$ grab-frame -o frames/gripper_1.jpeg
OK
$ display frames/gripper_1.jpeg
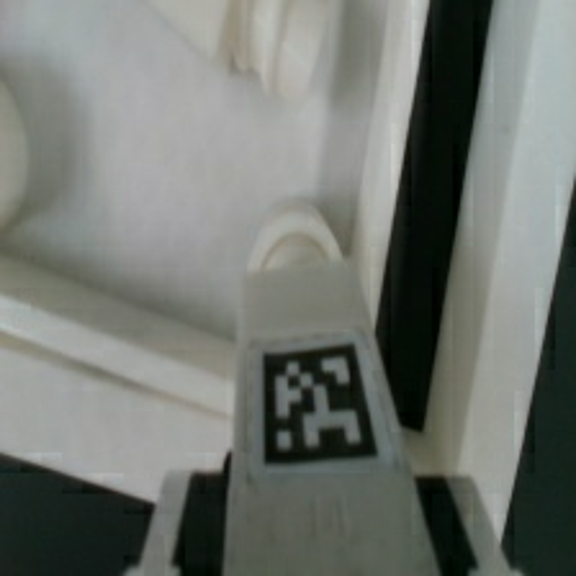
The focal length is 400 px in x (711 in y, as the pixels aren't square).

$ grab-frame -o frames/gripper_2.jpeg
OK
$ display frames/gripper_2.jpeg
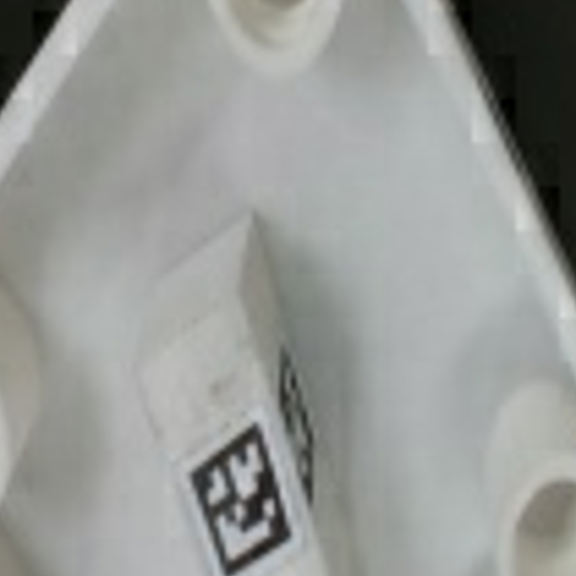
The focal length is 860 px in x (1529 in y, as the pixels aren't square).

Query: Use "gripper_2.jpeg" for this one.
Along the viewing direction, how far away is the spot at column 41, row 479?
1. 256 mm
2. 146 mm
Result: 1
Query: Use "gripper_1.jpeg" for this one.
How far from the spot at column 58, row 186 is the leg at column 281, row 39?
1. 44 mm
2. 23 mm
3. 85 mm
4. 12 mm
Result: 3
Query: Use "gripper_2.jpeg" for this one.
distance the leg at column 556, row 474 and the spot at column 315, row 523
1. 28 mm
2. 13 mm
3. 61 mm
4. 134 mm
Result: 3
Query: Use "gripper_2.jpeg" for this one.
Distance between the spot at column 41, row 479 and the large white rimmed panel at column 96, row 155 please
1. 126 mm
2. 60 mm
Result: 2
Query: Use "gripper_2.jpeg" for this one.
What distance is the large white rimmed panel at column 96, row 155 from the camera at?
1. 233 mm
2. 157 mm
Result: 1
